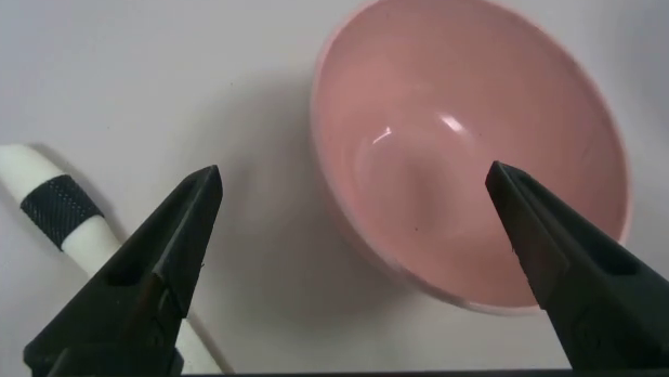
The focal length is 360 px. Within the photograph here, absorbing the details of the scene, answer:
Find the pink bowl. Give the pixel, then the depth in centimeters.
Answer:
[472, 154], 21.9 centimeters

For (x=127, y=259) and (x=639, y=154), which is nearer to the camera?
(x=127, y=259)

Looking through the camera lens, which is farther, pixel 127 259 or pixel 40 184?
pixel 40 184

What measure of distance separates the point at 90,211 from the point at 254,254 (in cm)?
7.8

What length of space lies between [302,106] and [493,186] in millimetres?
137

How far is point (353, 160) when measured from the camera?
0.203m

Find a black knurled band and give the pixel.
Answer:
(61, 215)

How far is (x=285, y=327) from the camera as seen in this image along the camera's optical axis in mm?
178

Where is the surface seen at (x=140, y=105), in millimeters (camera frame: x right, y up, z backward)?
(-110, 47, -197)

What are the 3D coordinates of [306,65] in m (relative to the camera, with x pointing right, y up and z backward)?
(-0.019, 0.083, -0.239)

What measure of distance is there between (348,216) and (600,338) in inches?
3.01

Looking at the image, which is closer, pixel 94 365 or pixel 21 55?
pixel 94 365

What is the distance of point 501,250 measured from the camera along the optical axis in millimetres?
178

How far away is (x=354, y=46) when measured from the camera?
0.572 feet

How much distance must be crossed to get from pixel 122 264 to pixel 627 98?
0.413 meters

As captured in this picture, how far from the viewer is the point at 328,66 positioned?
6.18 inches

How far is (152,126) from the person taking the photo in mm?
195

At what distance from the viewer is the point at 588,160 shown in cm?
17.2

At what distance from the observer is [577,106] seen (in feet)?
0.583
